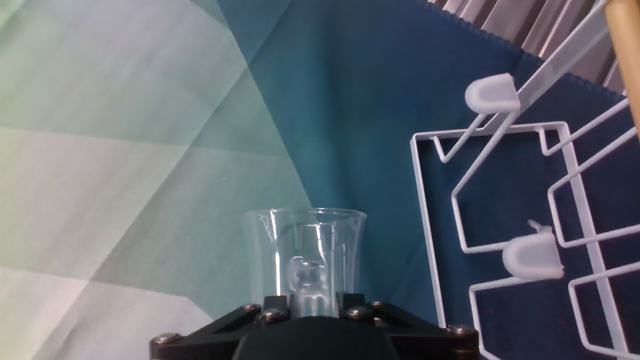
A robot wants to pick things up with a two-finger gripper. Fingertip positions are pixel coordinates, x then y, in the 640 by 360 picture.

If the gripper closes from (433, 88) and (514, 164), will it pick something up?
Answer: Yes

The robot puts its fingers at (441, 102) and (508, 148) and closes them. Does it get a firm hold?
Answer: Yes

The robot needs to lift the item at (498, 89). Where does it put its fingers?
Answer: [[430, 74], [534, 163]]

